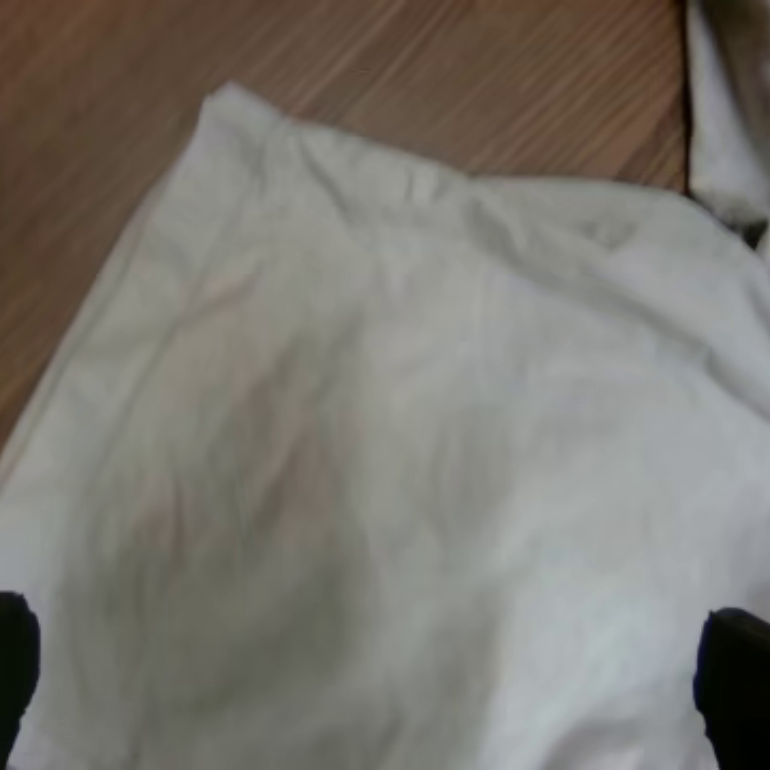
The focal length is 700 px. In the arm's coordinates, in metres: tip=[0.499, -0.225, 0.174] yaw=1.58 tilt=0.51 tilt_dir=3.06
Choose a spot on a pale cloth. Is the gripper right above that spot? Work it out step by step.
Pale cloth: at (448, 428)
Going straight down, the gripper lands at: (345, 497)
Error right in the picture ≈ 0.040 m
Error up in the picture ≈ 0.028 m
Picture right, in the arm's axes = (cos(yaw), sin(yaw)) = (cos(1.58), sin(1.58)) = (-0.009, 1.000)
Picture up, in the arm's axes = (-sin(yaw), cos(yaw)) = (-1.000, -0.009)
Move = error right × picture right + error up × picture up = 0.040 × (-0.009, 1.000) + 0.028 × (-1.000, -0.009) = (-0.028, 0.040) m
New position = tip + move = (0.499, -0.225) + (-0.028, 0.040) = (0.471, -0.185) m
Distance to move = √((-0.028)² + 0.040²) = 0.049 m
Lined up (within 0.02 m)? 0.049 ≥ 0.02, so no
